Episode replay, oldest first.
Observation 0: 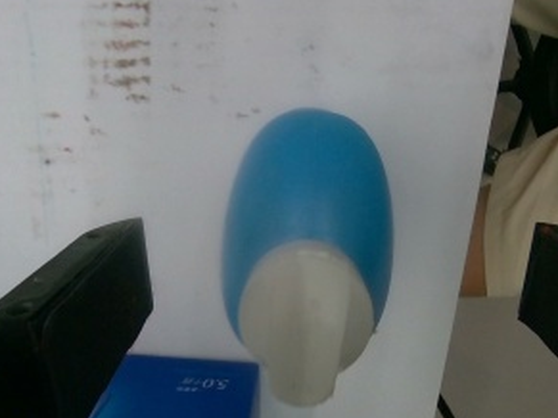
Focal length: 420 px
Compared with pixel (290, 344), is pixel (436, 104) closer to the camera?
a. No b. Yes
a
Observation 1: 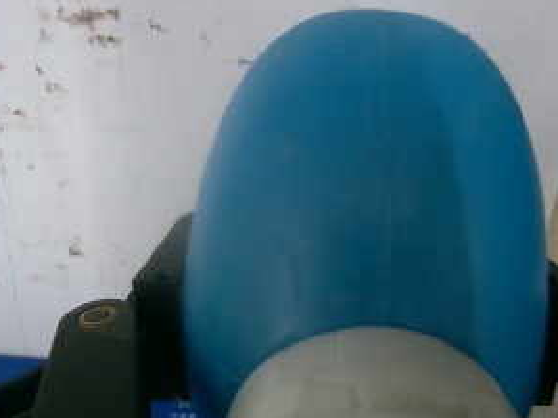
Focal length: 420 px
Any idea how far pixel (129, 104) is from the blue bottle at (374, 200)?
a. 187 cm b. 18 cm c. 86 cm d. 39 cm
b
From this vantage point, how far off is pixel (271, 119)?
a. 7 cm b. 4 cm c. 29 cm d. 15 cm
a
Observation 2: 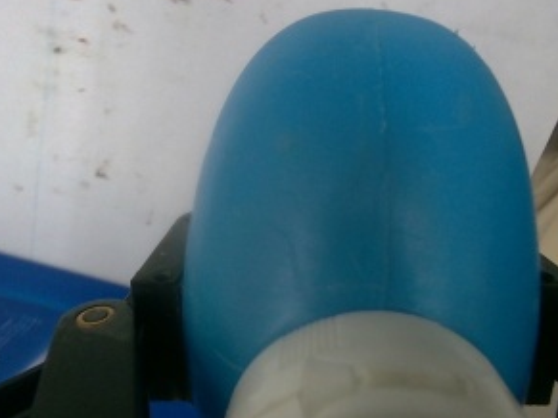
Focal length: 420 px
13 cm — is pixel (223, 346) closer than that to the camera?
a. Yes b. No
a
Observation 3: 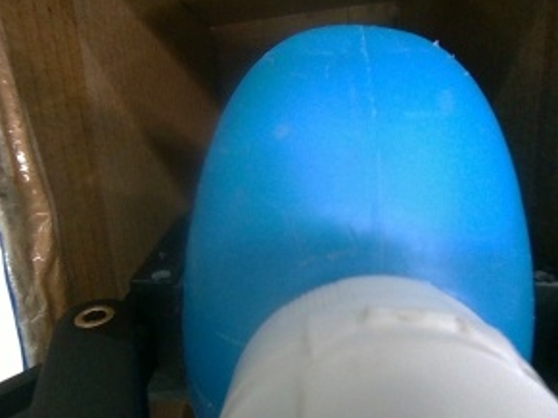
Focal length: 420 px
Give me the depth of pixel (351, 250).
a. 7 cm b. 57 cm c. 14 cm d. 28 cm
a
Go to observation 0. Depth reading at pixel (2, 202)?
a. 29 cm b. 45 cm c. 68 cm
a
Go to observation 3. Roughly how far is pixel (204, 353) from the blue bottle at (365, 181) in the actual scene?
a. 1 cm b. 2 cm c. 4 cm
c
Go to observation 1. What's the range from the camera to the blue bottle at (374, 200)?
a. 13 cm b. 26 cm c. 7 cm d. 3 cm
c
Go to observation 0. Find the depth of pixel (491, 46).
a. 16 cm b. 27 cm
b
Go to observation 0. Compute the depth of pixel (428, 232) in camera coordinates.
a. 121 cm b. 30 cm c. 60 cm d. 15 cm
b
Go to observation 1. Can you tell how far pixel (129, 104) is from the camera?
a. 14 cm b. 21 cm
b
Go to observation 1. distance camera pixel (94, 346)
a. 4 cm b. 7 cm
b
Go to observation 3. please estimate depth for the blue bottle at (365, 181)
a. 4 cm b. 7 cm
b
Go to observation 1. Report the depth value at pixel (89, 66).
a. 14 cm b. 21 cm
b
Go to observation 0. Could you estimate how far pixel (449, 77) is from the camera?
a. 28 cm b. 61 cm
a
